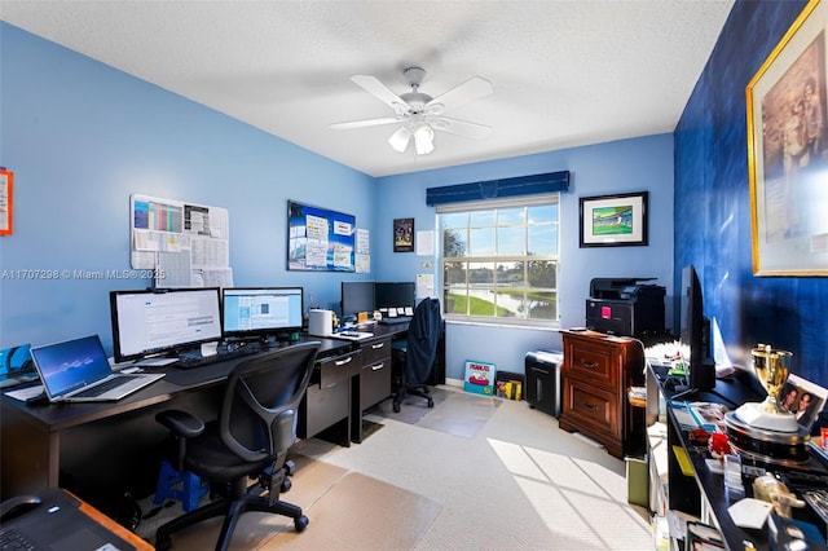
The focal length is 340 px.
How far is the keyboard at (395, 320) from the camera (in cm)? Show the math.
Edge pixels: (378, 321), (411, 319)
True span ≈ 36.5 cm
Apparent span = √((411 − 378)² + (321 − 319)²) = 33 px
Depth = focal length × true span ÷ apparent span = 340 × 36.5 ÷ 33 = 376.1 cm
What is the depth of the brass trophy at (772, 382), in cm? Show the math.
Edge pixels: (767, 345), (768, 431)
True span ≈ 22.9 cm
Apparent span = √((768 − 767)² + (431 − 345)²) = 86 px
Depth = focal length × true span ÷ apparent span = 340 × 22.9 ÷ 86 = 90.5 cm
